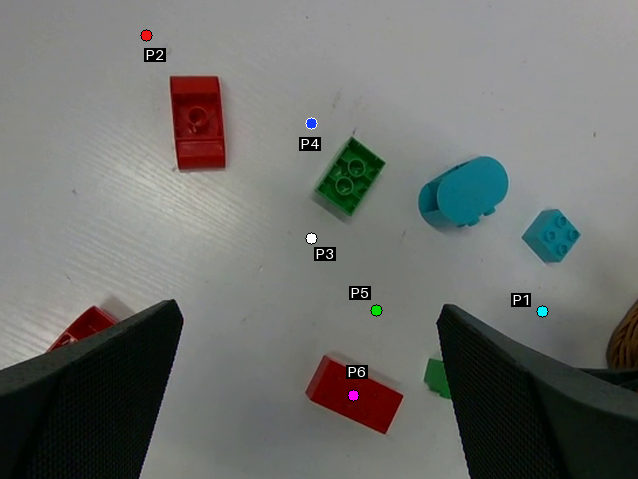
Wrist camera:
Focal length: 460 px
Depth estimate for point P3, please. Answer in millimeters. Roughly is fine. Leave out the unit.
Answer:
334
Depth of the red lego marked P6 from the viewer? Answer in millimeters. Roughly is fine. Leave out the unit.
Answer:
319
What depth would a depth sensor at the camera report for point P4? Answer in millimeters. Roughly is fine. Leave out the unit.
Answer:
338
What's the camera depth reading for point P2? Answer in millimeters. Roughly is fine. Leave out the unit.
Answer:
314
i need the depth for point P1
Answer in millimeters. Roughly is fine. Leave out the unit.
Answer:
377
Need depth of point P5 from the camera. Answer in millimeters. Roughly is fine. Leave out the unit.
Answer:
343
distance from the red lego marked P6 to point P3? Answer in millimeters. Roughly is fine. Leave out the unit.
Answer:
115
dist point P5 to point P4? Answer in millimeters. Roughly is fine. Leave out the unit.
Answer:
147
